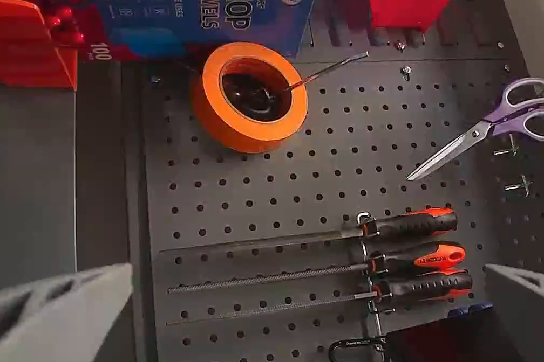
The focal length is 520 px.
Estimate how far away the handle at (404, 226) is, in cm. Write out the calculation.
Actual span ≈ 10.5 cm
Edge pixels: (363, 236), (456, 216)
Span in pixels = √((456 − 363)² + (236 − 216)²) = 95 px
Depth = focal length × actual span ÷ span in pixels = 520 × 10.5 ÷ 95 = 57.5 cm
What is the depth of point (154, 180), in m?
0.531
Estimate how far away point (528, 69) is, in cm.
72.4
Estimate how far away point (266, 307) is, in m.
0.504
